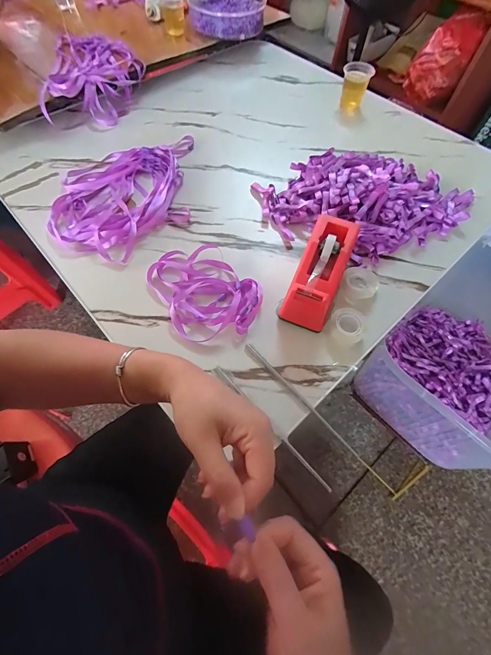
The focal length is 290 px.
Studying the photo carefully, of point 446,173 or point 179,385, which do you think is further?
point 446,173

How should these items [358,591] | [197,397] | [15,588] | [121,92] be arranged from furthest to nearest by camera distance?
[121,92], [358,591], [15,588], [197,397]

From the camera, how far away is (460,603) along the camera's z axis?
0.842m

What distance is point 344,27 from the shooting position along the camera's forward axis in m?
1.337

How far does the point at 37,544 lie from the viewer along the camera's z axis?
0.179 m

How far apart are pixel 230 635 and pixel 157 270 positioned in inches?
18.64

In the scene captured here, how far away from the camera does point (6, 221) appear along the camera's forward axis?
924 mm

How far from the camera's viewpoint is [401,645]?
0.800m

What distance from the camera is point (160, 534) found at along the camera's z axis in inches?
17.30

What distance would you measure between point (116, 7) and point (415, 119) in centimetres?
92.6

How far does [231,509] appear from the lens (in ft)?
0.640

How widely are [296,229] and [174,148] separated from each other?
30.6 centimetres

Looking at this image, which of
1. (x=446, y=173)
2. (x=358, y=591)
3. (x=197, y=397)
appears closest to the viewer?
(x=197, y=397)

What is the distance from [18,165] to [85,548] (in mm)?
670

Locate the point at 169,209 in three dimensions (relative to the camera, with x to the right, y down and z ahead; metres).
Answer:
(-0.129, -0.199, 0.499)

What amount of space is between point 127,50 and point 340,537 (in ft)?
4.607

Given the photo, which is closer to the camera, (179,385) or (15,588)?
(179,385)

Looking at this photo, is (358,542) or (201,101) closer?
(201,101)

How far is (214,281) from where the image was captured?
1.387ft

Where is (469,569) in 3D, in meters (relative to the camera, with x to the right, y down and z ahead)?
(0.667, 0.721, 0.877)

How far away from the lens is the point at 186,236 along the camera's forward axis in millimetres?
481

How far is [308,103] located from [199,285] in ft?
2.007

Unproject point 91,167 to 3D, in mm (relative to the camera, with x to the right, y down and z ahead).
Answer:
(-295, -305, 562)
